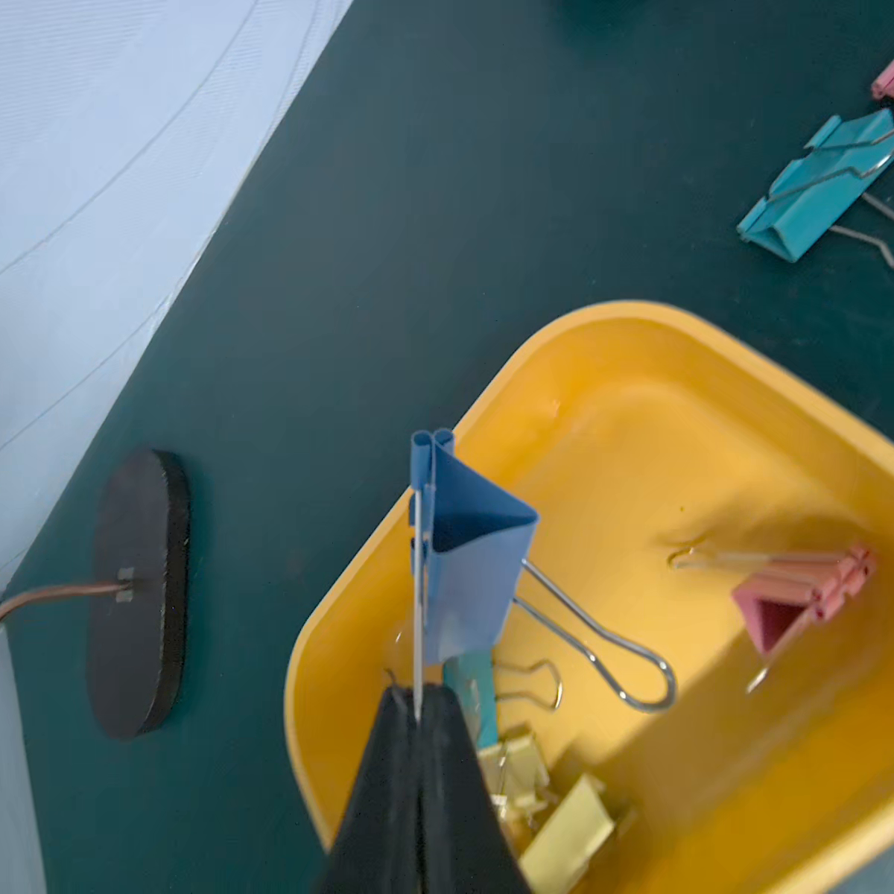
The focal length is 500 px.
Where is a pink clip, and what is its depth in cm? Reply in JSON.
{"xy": [789, 597], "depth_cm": 16.1}
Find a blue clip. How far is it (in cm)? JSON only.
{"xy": [824, 181], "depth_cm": 19.0}
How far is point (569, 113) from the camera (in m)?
0.27
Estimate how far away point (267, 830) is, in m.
0.32
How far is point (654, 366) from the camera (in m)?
0.21
